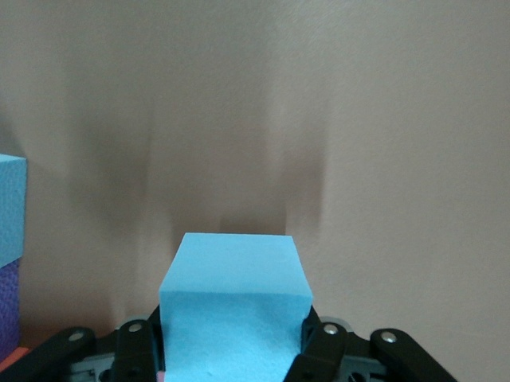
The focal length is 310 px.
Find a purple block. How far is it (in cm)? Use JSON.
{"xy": [8, 280], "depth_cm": 17.7}
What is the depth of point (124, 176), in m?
0.177
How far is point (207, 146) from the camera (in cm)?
17.6
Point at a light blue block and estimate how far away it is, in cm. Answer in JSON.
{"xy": [13, 166], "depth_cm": 16.4}
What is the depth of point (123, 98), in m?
0.170
